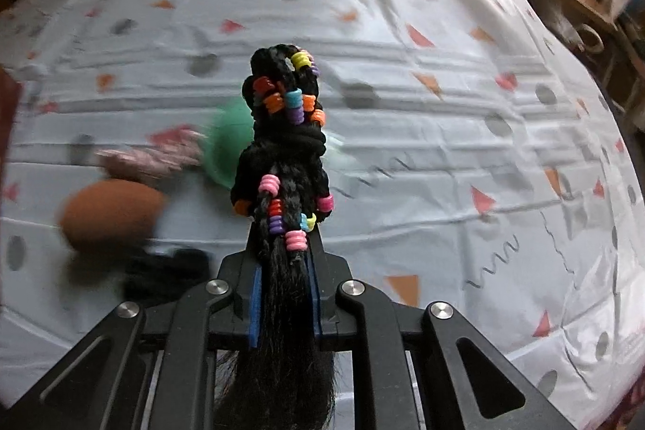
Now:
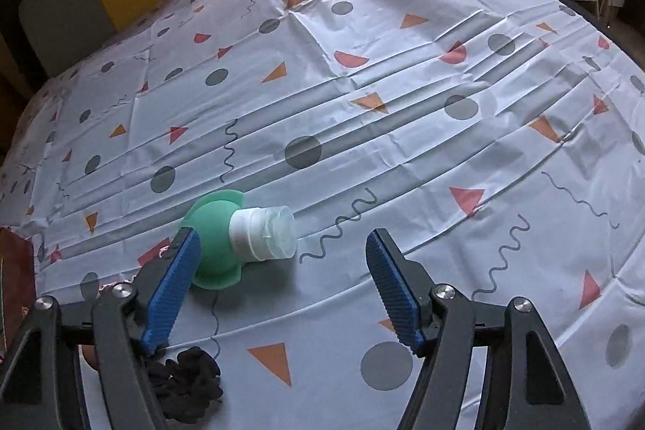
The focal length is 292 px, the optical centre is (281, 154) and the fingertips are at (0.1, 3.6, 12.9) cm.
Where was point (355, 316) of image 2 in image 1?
[367, 262]
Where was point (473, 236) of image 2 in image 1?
[477, 234]
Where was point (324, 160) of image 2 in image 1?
[376, 112]
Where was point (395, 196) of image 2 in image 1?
[427, 170]
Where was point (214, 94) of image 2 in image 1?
[281, 7]
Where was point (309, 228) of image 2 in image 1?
[346, 165]
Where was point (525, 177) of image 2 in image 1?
[528, 208]
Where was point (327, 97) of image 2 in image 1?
[391, 59]
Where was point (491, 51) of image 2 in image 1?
[536, 97]
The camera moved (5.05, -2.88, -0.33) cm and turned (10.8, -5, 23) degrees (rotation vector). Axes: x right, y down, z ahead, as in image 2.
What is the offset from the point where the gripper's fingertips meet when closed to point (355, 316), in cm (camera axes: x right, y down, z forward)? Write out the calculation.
In image 1: (367, 262)
Lens distortion: significant, but it mostly cancels in the depth
Without the rotation = (367, 262) rotated by (-10.8, 5, -23) degrees = (455, 279)
Disparity in x = 455 - 355 = 100 px
Pixels from centre = 455 - 281 = 174 px
Depth = (focal length * move right - pixels from centre * move ahead) / disparity = (292 * 5.05 - 174 * (-0.33)) / 100 = (1474.6 - (-57.42)) / 100 = 1532.02 / 100 = 15.3 cm
Right of the camera: about 4.5 cm
Down from the camera: about 9.8 cm
From the fingertips = (right, down, depth) - fingertips = (4.5, 9.8, 15.3) - (0.1, 3.6, 12.9) = (4.4, 6.2, 2.4) cm
Would the fingertips close on that exact spot? no
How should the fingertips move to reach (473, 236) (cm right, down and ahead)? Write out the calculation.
In image 1: (477, 234)
Lens distortion: too large to triangulate
Depth by eye: about 15.4 cm
Right of the camera: about 12.4 cm
Down from the camera: about 5.3 cm
From the fingertips = (right, down, depth) - fingertips = (12.4, 5.3, 15.4) - (0.1, 3.6, 12.9) = (12.3, 1.7, 2.5) cm
Would the fingertips close on that exact spot? no
